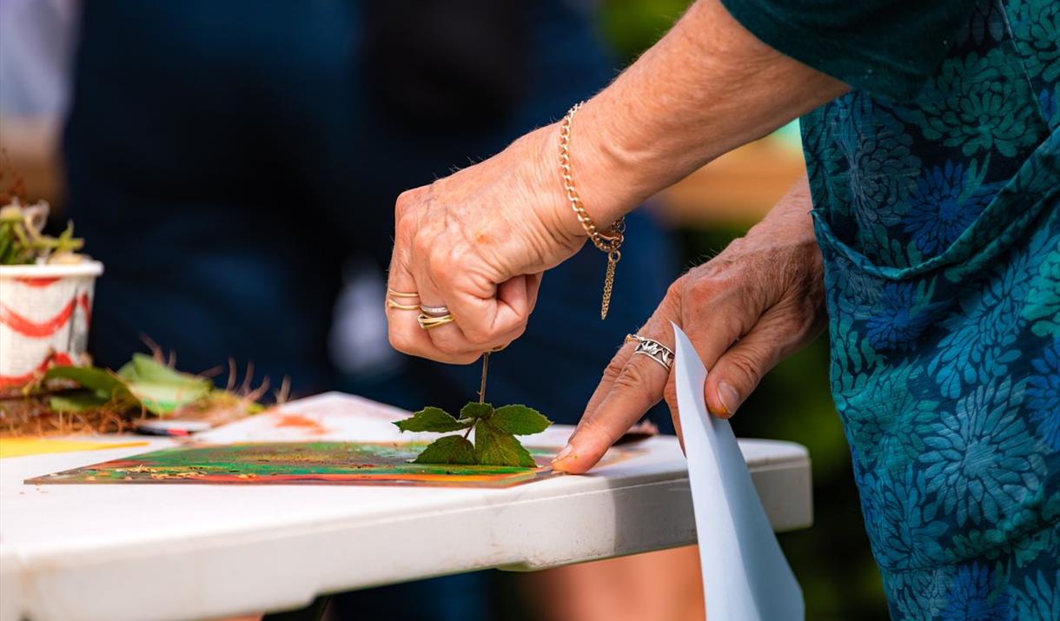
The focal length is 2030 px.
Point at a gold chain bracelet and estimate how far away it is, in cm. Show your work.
Position in the image: (583, 216)
Opposite edges: (564, 116), (606, 316)
Size in the image = √((606 − 564)² + (316 − 116)²) = 204 px
Physical size ≈ 10.1 cm
Distance = focal length × physical size / size in the image = 2030 × 10.1 / 204 = 100.5 cm
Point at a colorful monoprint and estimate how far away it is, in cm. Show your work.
Position in the image: (307, 467)
Opposite edges: (30, 480), (625, 451)
Size in the image = √((625 − 30)² + (480 − 451)²) = 596 px
Physical size ≈ 29.6 cm
Distance = focal length × physical size / size in the image = 2030 × 29.6 / 596 = 100.8 cm
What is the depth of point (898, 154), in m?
0.95
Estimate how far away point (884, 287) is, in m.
0.96
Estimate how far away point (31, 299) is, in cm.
118.2
